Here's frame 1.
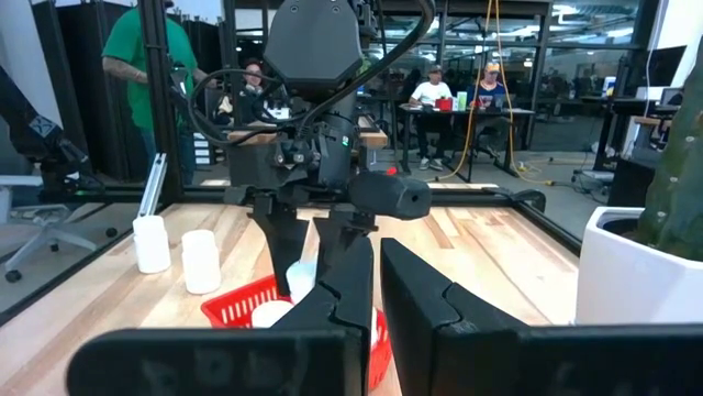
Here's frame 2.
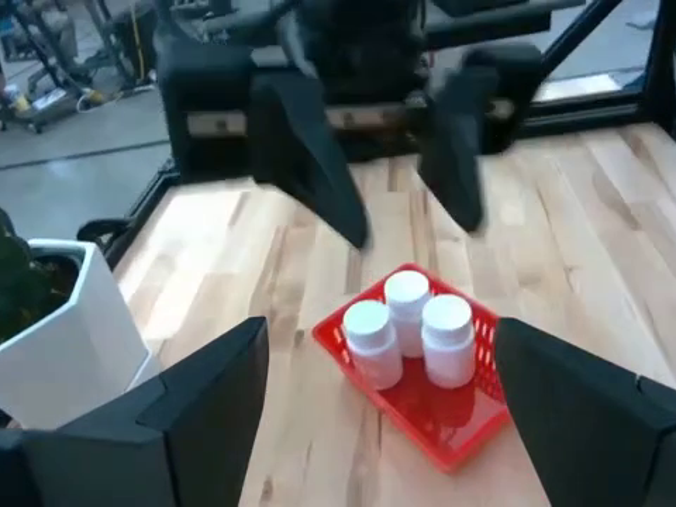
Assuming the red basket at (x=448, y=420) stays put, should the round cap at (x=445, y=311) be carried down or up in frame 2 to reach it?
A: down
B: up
A
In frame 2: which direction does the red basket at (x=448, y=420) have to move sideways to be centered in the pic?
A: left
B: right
A
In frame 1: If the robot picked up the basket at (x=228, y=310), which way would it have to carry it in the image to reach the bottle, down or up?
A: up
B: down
A
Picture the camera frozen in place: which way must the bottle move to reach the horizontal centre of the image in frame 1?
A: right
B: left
A
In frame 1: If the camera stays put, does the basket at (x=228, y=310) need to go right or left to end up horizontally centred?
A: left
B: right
B
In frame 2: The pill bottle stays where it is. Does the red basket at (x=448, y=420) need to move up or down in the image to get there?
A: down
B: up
B
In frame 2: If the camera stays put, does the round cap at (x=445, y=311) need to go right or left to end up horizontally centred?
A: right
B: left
B
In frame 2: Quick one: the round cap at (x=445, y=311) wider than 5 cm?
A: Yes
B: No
B
